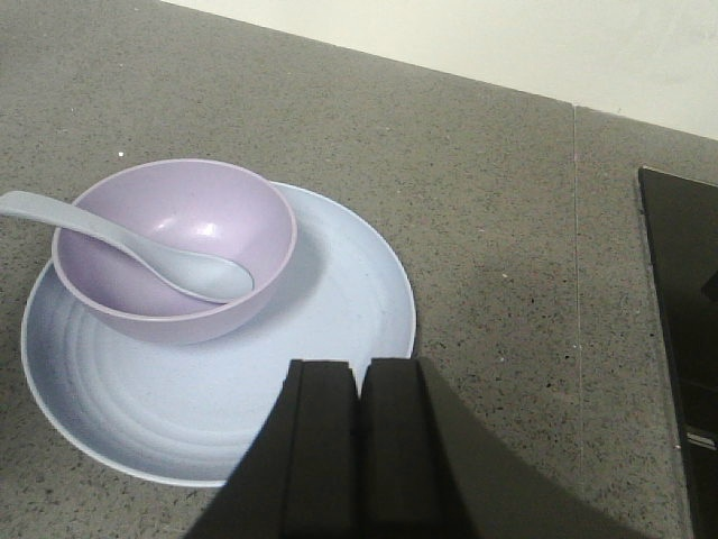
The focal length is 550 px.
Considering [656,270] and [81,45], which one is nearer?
[656,270]

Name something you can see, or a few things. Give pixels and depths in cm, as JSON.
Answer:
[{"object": "lavender plastic bowl", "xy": [181, 215], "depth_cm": 37.3}, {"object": "round pale blue plate", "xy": [338, 304], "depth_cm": 36.0}]

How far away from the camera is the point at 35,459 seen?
27.7 centimetres

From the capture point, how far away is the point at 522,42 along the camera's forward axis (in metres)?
0.584

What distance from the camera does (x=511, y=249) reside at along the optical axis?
17.04 inches

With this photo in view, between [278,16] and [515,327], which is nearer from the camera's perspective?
[515,327]

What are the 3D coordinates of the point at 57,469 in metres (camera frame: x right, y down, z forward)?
(-0.148, 0.107, 0.275)

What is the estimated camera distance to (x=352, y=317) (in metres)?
0.355

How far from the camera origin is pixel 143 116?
19.42 inches

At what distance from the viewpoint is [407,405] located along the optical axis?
9.8 centimetres

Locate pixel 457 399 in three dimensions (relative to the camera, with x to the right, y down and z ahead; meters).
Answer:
(0.017, 0.026, 0.098)

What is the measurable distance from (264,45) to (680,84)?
0.438m

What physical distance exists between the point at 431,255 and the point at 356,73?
0.273 m

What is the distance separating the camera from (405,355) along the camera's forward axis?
1.053 ft

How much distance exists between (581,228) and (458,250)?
11.7 cm

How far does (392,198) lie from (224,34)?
0.313 metres

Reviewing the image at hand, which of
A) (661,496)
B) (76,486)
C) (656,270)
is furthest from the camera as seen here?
(656,270)

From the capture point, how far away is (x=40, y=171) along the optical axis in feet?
1.398
